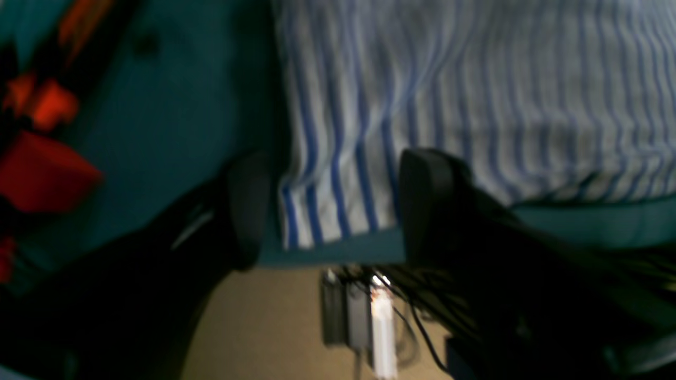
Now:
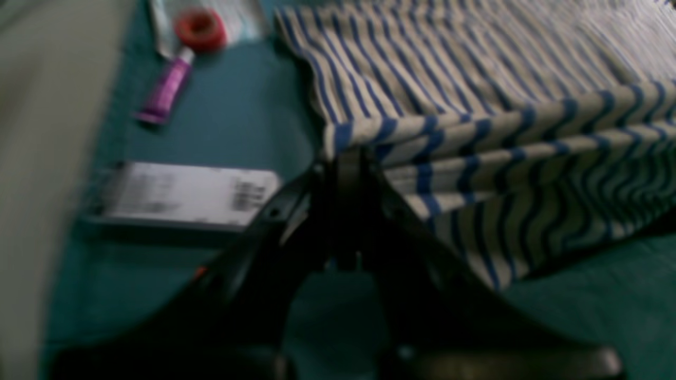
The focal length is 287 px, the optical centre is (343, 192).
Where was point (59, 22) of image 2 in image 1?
out of view
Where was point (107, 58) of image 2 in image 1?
out of view
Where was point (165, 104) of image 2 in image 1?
out of view
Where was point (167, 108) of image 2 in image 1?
out of view
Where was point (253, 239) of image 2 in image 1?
on the gripper
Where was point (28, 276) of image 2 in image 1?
out of view
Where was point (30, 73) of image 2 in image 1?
out of view
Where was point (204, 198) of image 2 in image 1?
out of view
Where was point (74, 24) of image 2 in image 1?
out of view
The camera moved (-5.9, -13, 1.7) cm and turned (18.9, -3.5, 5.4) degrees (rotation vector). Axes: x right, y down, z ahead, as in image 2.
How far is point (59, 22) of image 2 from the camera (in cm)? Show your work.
Match in image 1: out of view, so can't triangulate
Estimated depth ≈ 31.0 cm
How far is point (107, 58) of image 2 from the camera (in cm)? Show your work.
Match in image 1: out of view, so can't triangulate
Estimated depth ≈ 28.8 cm
